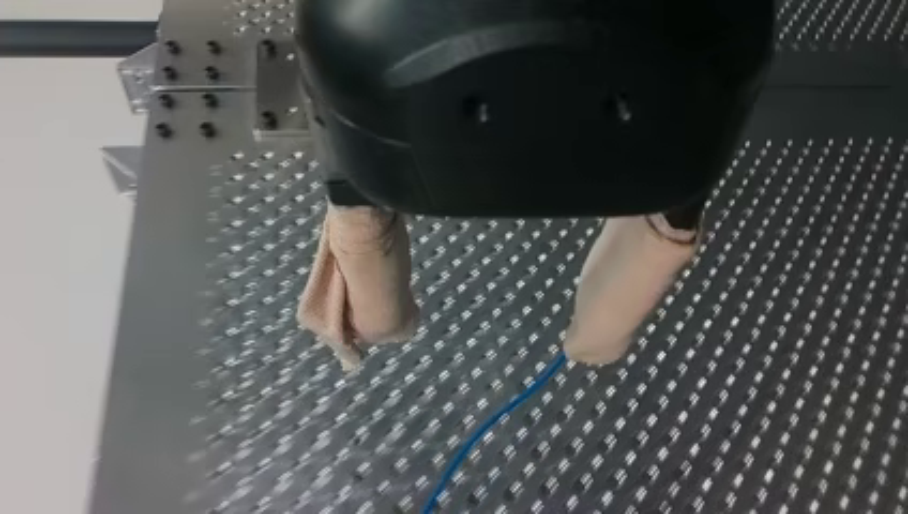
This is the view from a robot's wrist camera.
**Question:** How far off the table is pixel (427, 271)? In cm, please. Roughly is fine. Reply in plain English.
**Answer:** Pixel (427, 271) is 0 cm above the table.

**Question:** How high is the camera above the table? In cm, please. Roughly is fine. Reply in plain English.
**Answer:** The camera is 35 cm above the table.

